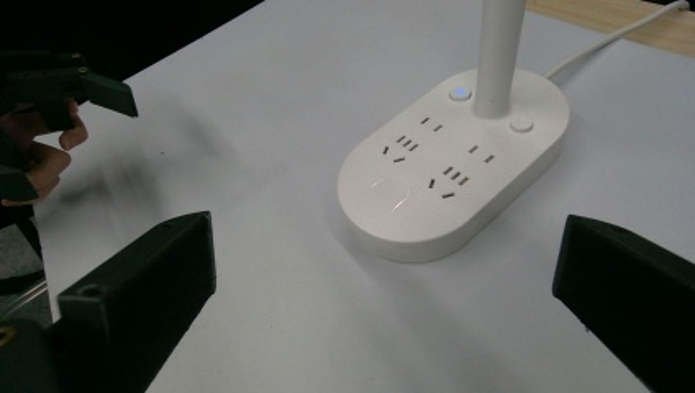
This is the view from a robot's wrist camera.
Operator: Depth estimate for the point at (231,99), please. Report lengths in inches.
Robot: Relative to the camera, the point at (231,99) sits at a depth of 15.3 in.
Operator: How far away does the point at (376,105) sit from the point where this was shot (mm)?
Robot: The camera is separated from the point at (376,105) by 327 mm.
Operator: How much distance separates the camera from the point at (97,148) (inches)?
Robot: Relative to the camera, the point at (97,148) sits at a depth of 15.5 in.
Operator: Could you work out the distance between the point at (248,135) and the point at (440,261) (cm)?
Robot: The 3D distance between the point at (248,135) and the point at (440,261) comes to 22.0 cm.
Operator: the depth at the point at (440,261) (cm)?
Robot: The camera is separated from the point at (440,261) by 22.8 cm.
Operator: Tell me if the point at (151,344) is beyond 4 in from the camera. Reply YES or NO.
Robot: NO
